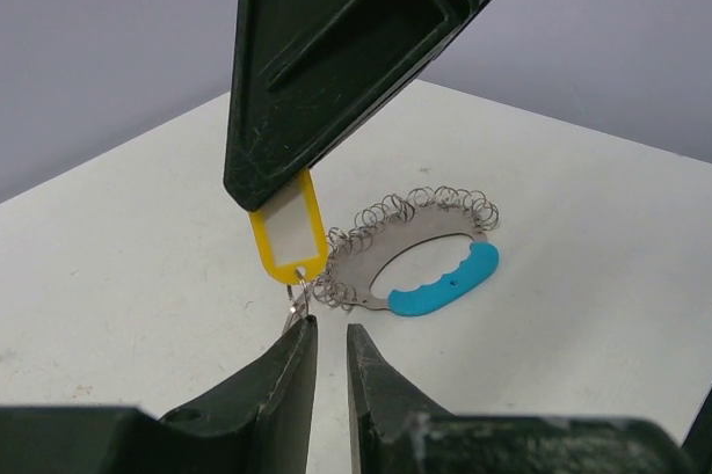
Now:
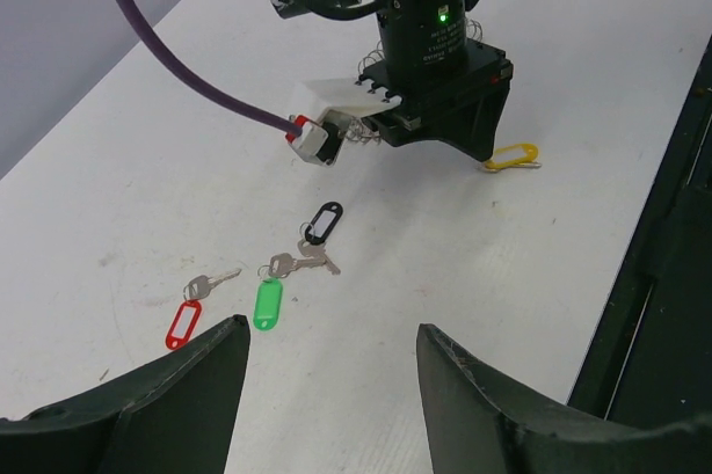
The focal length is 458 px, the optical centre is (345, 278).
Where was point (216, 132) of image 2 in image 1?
[185, 243]
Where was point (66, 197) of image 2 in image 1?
[5, 266]
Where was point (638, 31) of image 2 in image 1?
[671, 267]
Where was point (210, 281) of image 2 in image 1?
hidden
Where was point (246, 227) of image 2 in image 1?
[164, 370]
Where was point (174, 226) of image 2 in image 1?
[91, 340]
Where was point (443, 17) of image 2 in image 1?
moved
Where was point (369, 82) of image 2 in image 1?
moved
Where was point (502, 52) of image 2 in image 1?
moved
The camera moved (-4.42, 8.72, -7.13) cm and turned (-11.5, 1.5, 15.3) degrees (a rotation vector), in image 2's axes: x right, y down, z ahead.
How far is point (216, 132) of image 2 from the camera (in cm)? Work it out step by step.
Match in image 1: (185, 243)
Lens distortion: small
Without the rotation = (185, 243) rotated by (11.5, -1.5, -15.3) degrees = (151, 196)
Disparity in x = 151 - 216 = -65 px
Pixels from centre = 151 - 345 = -194 px
Depth = (focal length × move right - pixels from centre × move ahead) / disparity = (458 × (-4.42) - (-194) × (-7.13)) / (-65) = (-2024.36 - 1383.22) / (-65) = -3407.58 / (-65) = 52.4 cm
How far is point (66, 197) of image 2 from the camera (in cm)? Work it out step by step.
Match in image 1: (5, 266)
Lens distortion: small
Without the rotation = (5, 266) rotated by (11.5, -1.5, -15.3) degrees = (-19, 268)
Disparity in x = -19 - 66 = -85 px
Pixels from centre = -19 - 345 = -364 px
Depth = (focal length × move right - pixels from centre × move ahead) / disparity = (458 × (-4.42) - (-364) × (-7.13)) / (-85) = (-2024.36 - 2595.32) / (-85) = -4619.68 / (-85) = 54.3 cm
